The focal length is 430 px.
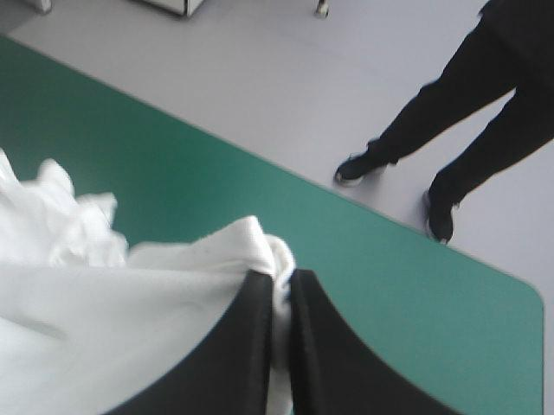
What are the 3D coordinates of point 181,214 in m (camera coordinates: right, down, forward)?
(-0.139, 0.040, 0.629)

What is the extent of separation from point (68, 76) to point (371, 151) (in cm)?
120.5

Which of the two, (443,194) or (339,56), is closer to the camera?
(443,194)

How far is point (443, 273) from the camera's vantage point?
66.3 cm

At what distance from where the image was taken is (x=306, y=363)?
0.075 meters

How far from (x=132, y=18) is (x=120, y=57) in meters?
0.296

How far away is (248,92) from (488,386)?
5.245 ft

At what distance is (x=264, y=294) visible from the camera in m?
0.100

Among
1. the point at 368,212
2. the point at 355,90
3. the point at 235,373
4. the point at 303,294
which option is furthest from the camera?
the point at 355,90

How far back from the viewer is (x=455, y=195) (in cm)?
164.2

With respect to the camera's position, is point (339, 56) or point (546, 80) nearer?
point (546, 80)

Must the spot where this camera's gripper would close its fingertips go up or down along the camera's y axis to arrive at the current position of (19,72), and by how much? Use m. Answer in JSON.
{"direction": "up", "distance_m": 0.228}

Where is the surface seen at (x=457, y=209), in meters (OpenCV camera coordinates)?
(0.746, 0.091, 1.771)

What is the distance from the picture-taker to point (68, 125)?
0.684 metres

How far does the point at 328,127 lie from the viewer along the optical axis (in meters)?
1.917

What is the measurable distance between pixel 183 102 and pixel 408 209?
1.047 meters

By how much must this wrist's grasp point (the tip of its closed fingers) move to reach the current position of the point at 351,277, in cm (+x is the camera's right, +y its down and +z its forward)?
(10.8, 9.9, 50.2)

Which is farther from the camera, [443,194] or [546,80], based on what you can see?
[443,194]

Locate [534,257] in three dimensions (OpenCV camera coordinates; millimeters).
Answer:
(1040, 281, 1739)

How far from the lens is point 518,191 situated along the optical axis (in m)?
1.942

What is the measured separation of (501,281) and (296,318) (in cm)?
68.8

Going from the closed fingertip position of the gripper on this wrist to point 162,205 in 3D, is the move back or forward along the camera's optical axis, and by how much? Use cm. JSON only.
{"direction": "forward", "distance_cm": 50.9}

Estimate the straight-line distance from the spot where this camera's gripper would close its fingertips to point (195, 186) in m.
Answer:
0.558

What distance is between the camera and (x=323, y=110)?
6.471 ft

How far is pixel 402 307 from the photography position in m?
0.613

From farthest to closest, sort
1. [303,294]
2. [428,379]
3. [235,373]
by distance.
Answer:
[428,379] → [303,294] → [235,373]

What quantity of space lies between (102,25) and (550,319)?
2.249 meters
